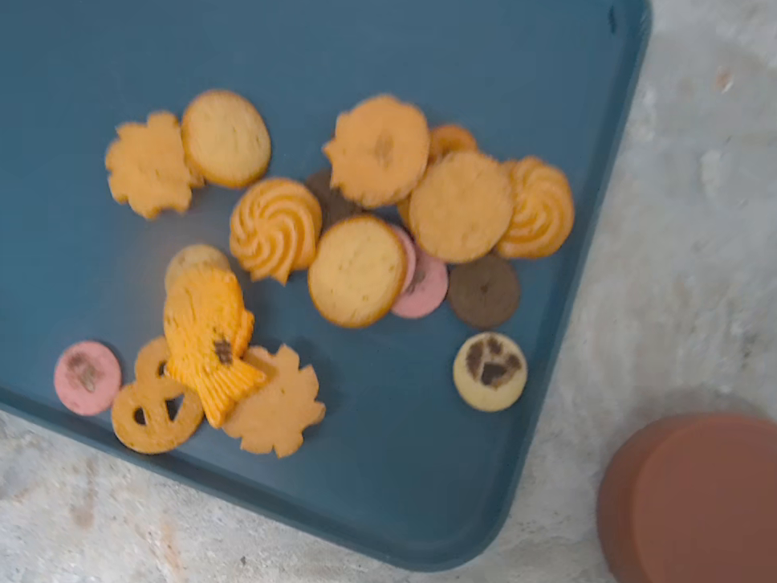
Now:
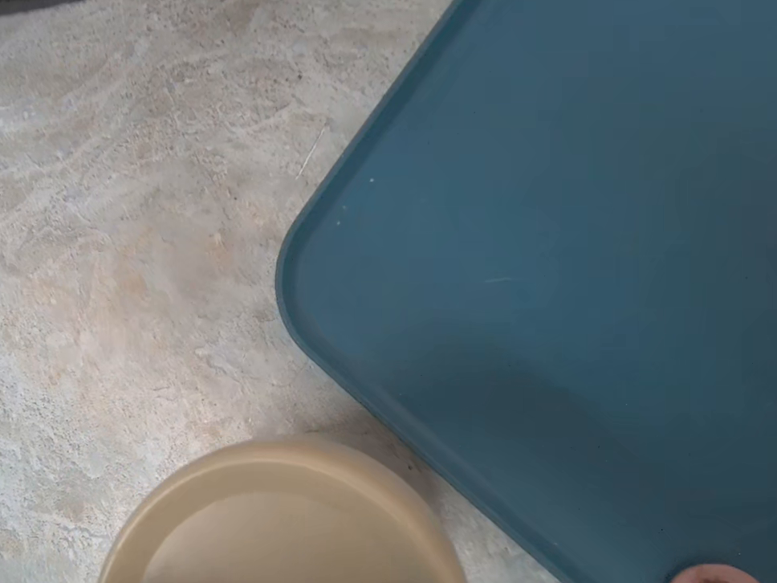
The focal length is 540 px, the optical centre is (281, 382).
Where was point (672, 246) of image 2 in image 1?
[7, 146]
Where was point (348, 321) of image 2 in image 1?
out of view
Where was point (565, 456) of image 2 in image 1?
out of view
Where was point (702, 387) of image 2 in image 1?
[47, 231]
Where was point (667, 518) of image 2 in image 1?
[48, 328]
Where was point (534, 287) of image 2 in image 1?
out of view
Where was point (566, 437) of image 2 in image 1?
out of view
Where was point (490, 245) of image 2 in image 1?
out of view
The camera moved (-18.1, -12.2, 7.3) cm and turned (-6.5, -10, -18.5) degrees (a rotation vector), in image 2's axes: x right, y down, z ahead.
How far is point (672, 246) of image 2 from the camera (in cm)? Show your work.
Same point in image 1: (7, 146)
Lens distortion: small, but non-square pixels can throw off triangulation
Depth ≈ 19.1 cm
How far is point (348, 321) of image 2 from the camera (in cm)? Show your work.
Same point in image 1: out of view, so can't triangulate
Depth ≈ 21.6 cm
